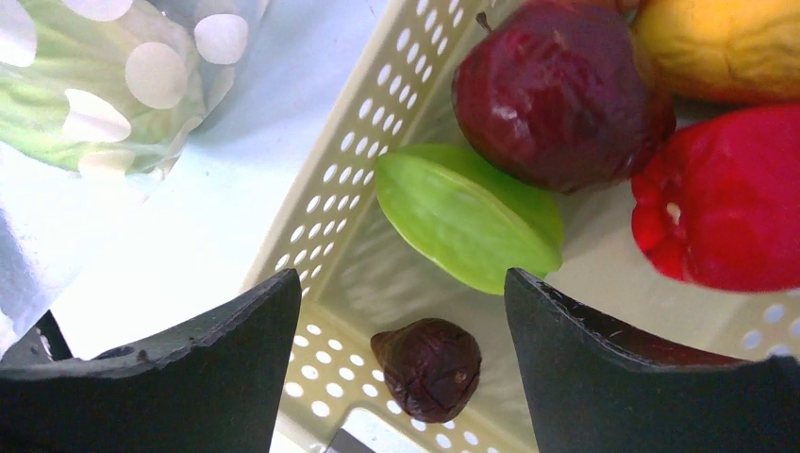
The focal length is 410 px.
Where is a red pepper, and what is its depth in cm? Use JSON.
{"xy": [715, 188], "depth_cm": 14.3}
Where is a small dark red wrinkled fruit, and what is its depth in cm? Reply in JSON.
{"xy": [428, 351], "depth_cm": 19.8}
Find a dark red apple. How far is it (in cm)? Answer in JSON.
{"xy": [565, 115], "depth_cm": 14.7}
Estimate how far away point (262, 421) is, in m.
0.108
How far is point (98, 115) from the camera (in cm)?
17.3
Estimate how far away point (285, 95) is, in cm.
24.0
